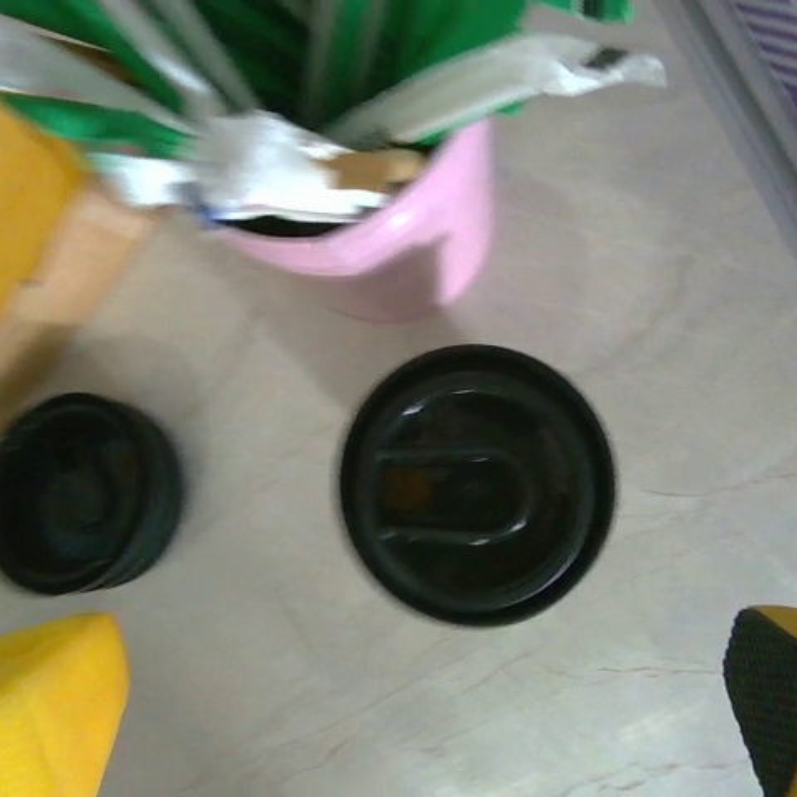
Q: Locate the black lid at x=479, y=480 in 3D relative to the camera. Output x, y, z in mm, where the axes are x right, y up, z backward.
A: (18, -24, -196)
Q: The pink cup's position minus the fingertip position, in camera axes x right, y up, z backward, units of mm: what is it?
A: (-7, 80, -121)
